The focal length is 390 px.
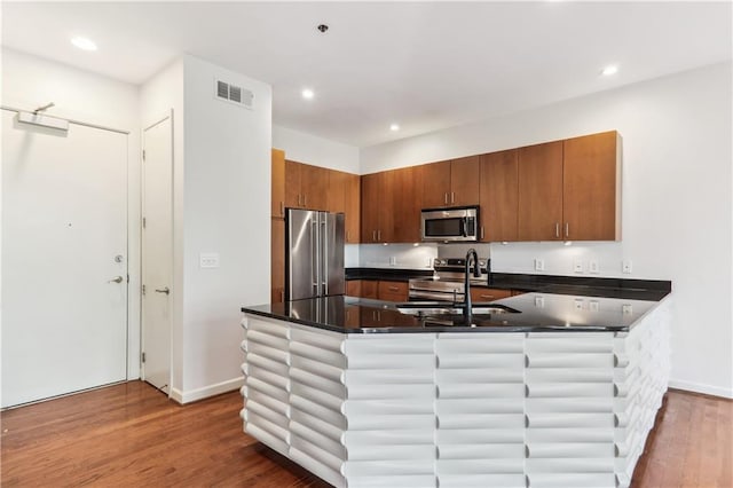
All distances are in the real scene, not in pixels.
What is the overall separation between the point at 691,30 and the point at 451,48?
161cm

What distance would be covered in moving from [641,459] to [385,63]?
3169mm

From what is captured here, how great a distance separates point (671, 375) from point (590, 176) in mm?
1865

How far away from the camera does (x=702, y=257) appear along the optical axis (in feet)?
10.7

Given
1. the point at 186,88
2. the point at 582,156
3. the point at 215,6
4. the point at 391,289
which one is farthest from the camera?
the point at 391,289

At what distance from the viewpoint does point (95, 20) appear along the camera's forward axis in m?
2.57

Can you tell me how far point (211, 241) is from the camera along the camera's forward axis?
10.5 feet

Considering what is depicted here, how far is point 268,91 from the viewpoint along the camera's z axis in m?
3.59

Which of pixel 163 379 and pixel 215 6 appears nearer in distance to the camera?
pixel 215 6

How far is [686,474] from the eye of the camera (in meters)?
2.06

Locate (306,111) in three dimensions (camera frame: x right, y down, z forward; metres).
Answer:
(-0.66, -1.46, 4.32)

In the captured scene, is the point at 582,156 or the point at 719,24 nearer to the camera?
the point at 719,24

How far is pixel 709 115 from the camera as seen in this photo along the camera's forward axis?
323 cm

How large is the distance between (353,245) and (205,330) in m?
3.04

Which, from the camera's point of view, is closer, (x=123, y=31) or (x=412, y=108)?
(x=123, y=31)

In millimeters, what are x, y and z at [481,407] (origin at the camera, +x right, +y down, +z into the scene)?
(501, 711, 1702)

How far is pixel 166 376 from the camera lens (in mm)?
3234

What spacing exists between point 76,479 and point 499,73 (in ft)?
13.2

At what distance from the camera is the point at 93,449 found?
235 centimetres

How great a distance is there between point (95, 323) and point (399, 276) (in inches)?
138

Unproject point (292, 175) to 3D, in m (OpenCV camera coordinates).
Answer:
(-0.89, -0.82, 4.71)

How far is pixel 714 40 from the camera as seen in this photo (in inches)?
112

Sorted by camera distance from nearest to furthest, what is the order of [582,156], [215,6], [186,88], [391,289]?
[215,6] < [186,88] < [582,156] < [391,289]
